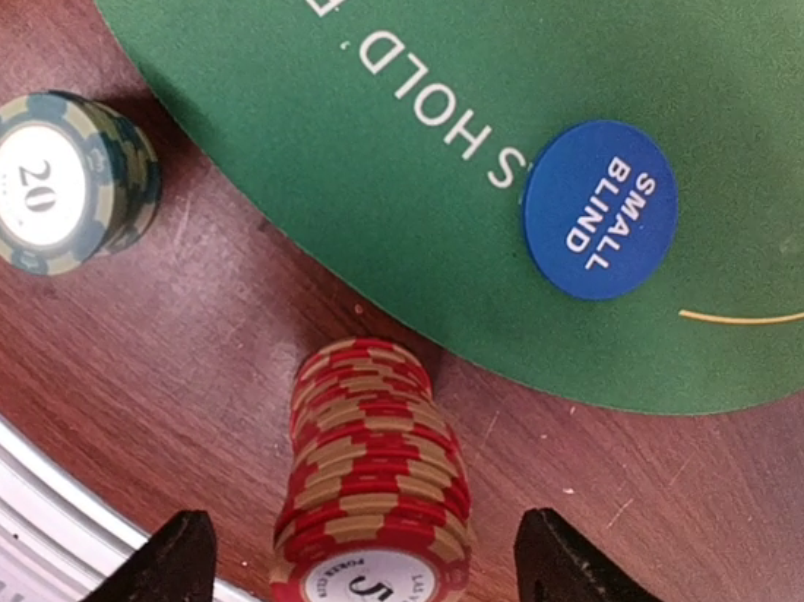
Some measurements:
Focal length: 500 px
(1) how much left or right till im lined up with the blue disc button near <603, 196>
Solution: Lining my fingers up with the blue disc button near <603, 196> takes a sideways move of 2.5 in to the right.
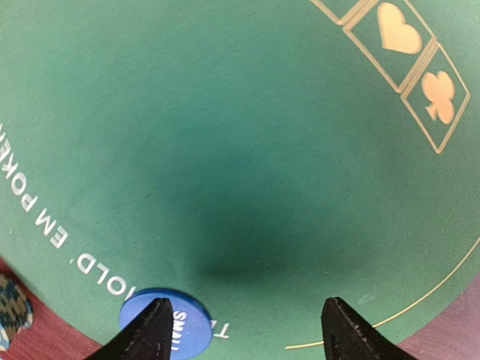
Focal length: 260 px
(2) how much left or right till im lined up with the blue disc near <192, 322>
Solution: Lining my fingers up with the blue disc near <192, 322> takes a sideways move of 1.1 in to the left.
